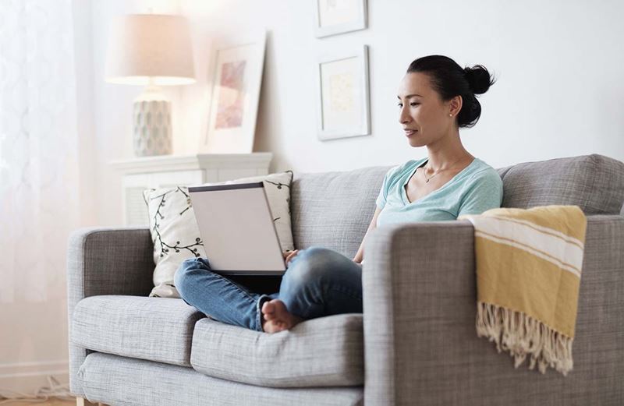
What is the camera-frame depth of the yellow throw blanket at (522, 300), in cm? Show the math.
Edges: (542, 206), (542, 373)
Real span across the view ≈ 37.1 cm
Span in the image = 373 - 206 = 167 px
Focal length ≈ 930 px
Distance = focal length · real span / span in the image = 930 · 37.1 / 167 = 206.6 cm
